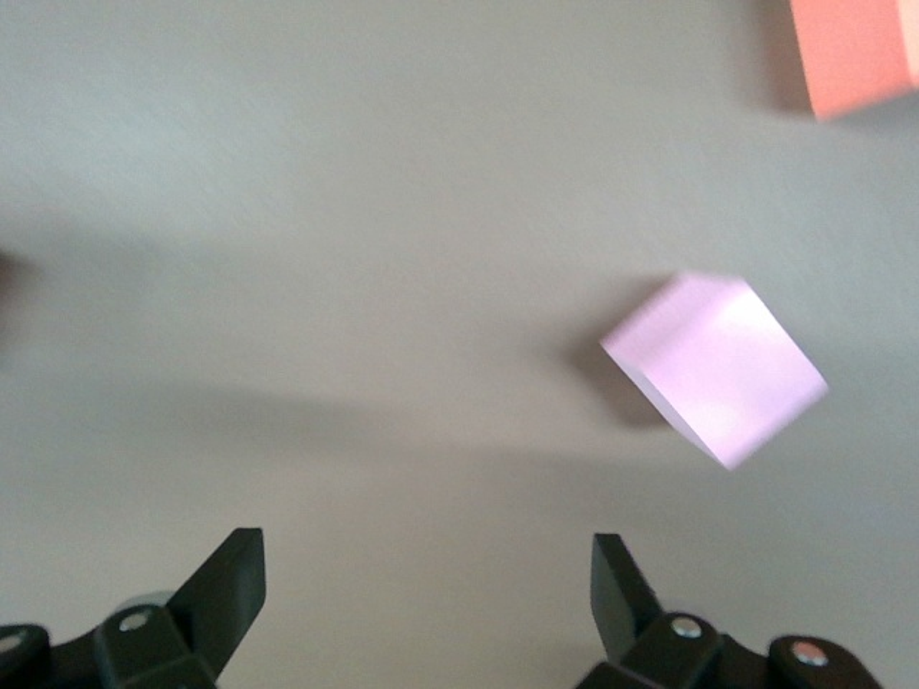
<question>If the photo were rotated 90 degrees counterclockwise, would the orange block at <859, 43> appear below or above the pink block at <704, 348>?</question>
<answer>above</answer>
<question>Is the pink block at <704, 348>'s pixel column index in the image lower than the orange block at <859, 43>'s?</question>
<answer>yes</answer>
